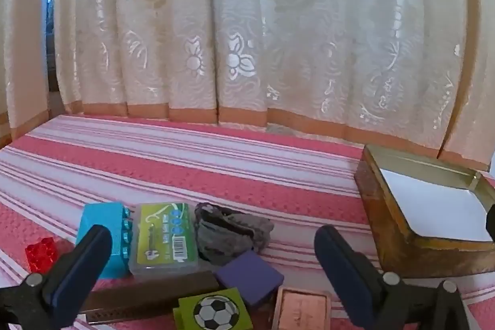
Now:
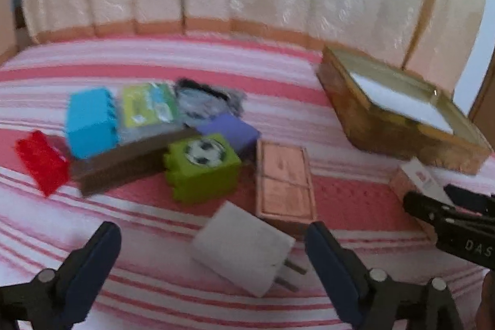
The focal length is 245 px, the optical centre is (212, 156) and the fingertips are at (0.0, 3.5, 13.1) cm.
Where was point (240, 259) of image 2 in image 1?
out of view
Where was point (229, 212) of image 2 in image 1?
out of view
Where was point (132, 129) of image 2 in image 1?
[144, 268]
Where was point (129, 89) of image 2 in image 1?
[148, 210]
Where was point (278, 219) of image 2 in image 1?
out of view
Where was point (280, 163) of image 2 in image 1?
[299, 317]
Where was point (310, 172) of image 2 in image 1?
[330, 324]
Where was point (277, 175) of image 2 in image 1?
out of view
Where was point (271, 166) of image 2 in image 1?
[288, 322]
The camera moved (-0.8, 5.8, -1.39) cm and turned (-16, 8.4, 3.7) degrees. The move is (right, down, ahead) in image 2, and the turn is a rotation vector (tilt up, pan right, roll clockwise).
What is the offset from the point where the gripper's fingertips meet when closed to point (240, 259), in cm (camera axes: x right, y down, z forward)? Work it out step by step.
Same point in image 1: out of view, so can't triangulate
Depth by eye ≈ 11.8 cm
Right of the camera ≈ 1.4 cm
Down from the camera ≈ 5.3 cm
From the fingertips = (right, down, depth) - fingertips = (1.4, 5.3, 11.8) - (0.0, 3.5, 13.1) = (1.4, 1.8, -1.3) cm
Would closing now pinch that exact spot? maybe
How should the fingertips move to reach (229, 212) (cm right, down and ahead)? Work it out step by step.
Same point in image 1: out of view, so can't triangulate
Depth by eye ≈ 13.7 cm
Right of the camera = (x - centre x) · depth / focal length = (229 - 212) · 13.7 / 245 = 1.0 cm
Down from the camera = (y - centre y) · depth / focal length = (212 - 156) · 13.7 / 245 = 3.1 cm
From the fingertips = (right, down, depth) - fingertips = (1.0, 3.1, 13.7) - (0.0, 3.5, 13.1) = (1.0, -0.4, 0.6) cm
Would closing now pinch that exact spot? maybe
